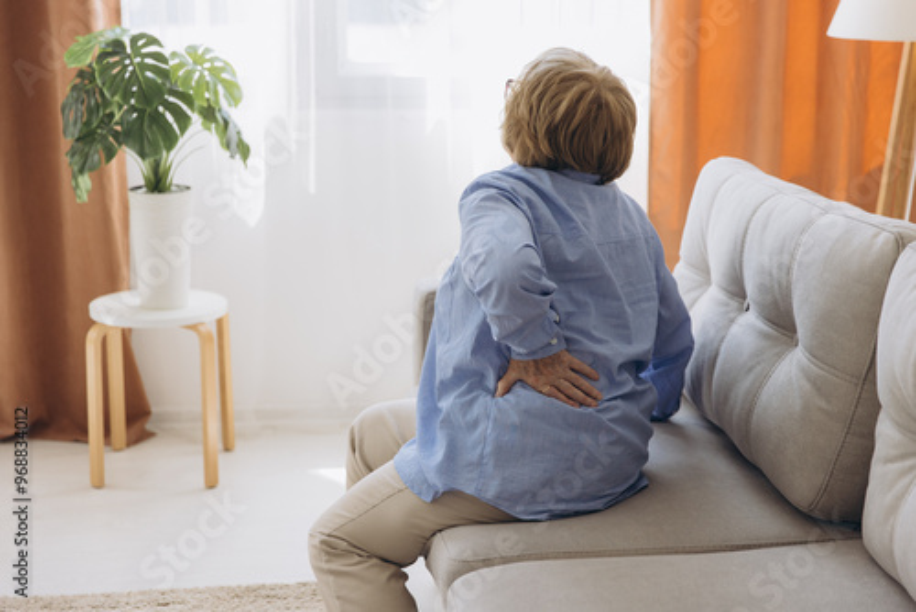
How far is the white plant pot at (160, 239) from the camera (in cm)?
257.4
